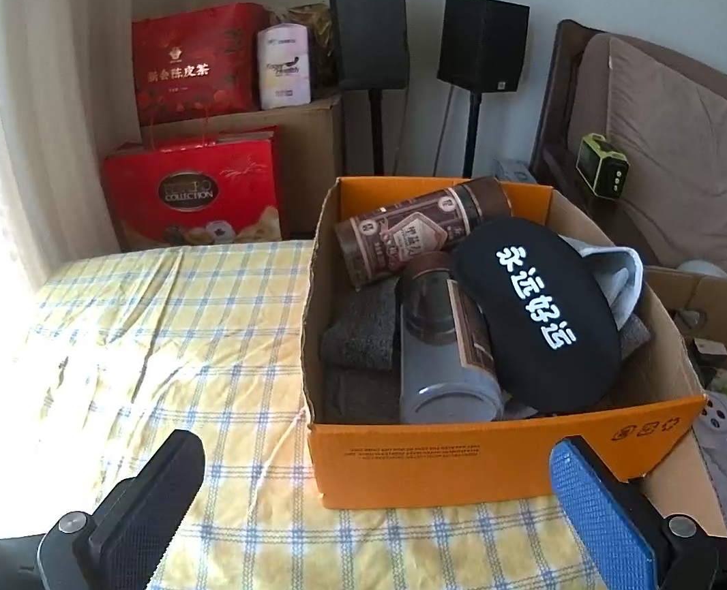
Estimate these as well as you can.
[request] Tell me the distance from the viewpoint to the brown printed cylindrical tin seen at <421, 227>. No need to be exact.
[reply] Roughly 361mm
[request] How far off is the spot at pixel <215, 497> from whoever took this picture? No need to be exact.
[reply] Roughly 243mm
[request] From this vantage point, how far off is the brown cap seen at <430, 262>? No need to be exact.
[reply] Roughly 340mm
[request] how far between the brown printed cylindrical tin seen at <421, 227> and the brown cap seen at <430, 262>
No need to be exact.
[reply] Roughly 39mm
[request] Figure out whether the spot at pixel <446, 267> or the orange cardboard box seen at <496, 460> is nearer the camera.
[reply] The orange cardboard box seen at <496, 460>
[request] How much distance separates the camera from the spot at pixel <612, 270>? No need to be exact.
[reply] Roughly 287mm
